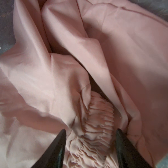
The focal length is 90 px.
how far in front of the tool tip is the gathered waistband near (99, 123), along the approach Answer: 0.007m.
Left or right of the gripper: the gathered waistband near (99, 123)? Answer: Right!
